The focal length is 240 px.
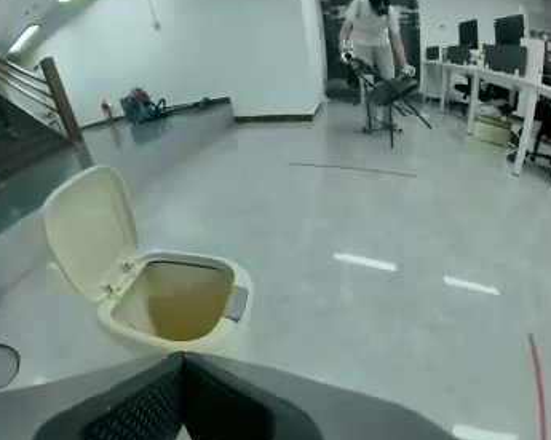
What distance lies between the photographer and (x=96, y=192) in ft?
1.026

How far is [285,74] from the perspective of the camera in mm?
2711

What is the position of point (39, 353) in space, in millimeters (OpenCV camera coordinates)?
(-831, 506, 521)

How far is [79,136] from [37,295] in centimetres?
271.7

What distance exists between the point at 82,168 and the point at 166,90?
2203 millimetres

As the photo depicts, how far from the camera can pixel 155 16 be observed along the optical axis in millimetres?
2477

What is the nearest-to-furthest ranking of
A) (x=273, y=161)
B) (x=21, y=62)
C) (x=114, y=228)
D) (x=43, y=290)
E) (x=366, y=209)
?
(x=114, y=228) → (x=43, y=290) → (x=366, y=209) → (x=273, y=161) → (x=21, y=62)

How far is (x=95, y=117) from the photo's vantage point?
354.4 centimetres

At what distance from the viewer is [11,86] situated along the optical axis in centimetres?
229.7

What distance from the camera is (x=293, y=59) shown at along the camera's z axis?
8.550 feet

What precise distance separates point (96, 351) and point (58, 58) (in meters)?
5.480

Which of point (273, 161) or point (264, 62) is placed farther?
point (264, 62)

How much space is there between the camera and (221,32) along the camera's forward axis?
2.534 metres

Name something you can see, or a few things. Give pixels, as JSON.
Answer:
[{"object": "bin", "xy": [130, 324]}]

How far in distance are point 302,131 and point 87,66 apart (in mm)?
3834

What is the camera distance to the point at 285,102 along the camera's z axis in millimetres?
2892

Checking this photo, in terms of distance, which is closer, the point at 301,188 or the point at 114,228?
the point at 114,228

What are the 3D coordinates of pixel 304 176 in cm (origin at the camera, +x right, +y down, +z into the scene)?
(19.3, -28.7, 165.4)
